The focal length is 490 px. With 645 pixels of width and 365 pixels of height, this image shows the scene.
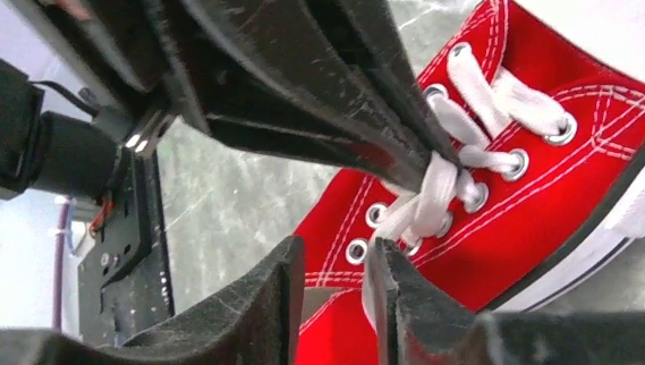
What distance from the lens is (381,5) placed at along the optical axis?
4.76 inches

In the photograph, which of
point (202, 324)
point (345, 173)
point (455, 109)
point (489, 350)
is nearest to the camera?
point (489, 350)

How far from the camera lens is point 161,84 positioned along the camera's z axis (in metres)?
0.131

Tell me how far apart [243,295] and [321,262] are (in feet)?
0.296

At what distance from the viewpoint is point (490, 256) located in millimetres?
145

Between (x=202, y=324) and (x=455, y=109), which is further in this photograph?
(x=455, y=109)

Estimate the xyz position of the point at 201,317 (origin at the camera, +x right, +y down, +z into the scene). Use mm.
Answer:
(-21, 23, 86)

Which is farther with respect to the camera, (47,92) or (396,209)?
(47,92)

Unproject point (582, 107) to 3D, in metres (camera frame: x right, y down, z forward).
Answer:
(0.072, -0.021, 0.131)

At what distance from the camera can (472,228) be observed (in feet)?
0.485

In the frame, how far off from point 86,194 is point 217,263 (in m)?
0.163

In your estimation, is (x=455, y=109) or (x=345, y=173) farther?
(x=345, y=173)

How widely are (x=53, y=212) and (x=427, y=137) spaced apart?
484mm

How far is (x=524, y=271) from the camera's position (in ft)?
0.467

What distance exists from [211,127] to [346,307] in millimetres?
76

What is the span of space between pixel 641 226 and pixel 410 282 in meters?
0.082

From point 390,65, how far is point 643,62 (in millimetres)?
67

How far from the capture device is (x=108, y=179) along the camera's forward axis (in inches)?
16.15

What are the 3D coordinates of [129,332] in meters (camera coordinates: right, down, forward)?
(-0.138, 0.108, 0.363)

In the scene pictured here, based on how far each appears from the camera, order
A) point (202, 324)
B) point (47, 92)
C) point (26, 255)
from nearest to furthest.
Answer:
point (202, 324) < point (47, 92) < point (26, 255)

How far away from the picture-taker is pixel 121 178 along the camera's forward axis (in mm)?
409

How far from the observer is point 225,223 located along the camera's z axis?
31.3 cm

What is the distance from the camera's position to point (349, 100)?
0.122 meters
